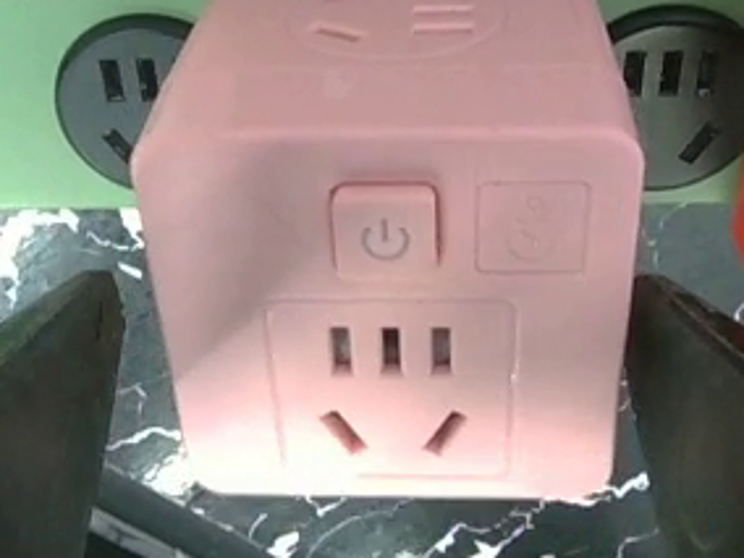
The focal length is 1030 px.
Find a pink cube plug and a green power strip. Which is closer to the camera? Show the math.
Pink cube plug: pixel (386, 221), depth ≈ 12.2 cm
Green power strip: pixel (6, 106), depth ≈ 18.5 cm
Depths: 12.2 < 18.5
Closer: pink cube plug
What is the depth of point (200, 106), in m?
0.125
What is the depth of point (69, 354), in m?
0.122
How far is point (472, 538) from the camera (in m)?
0.296
